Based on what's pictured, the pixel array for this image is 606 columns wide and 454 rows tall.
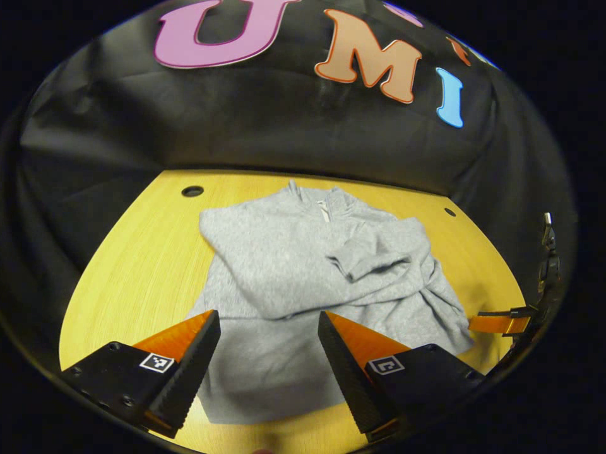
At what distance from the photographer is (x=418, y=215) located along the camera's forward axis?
59.6 cm

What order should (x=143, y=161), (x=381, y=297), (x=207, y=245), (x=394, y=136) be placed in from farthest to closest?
(x=394, y=136) > (x=143, y=161) > (x=207, y=245) > (x=381, y=297)

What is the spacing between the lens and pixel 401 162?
0.612 m

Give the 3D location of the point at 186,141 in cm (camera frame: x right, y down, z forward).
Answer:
(-29.1, -25.7, 41.5)

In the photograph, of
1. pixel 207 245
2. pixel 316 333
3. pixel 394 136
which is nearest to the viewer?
pixel 316 333

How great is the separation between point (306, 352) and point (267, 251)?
0.163m

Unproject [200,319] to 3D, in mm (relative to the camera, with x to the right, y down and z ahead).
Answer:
(-69, 73, 112)

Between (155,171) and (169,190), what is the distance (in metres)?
0.136

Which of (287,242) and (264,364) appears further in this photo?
(287,242)

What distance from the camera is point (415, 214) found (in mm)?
600

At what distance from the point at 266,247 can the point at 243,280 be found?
0.074 metres

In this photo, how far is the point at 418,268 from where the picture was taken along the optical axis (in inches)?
11.79

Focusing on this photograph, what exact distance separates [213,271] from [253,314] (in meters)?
0.086

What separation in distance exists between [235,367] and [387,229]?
0.407 metres

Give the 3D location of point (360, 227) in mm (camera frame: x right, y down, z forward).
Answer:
(109, 0, 374)

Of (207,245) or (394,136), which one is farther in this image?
(394,136)

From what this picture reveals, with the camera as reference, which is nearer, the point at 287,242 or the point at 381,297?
the point at 381,297

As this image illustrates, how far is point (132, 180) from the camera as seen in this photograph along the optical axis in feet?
1.389

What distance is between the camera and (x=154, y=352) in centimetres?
6.1

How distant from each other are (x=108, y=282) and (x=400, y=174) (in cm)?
85.7

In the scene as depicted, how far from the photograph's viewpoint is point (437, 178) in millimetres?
685

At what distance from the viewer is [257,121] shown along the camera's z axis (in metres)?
0.429

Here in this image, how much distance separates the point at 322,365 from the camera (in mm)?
184
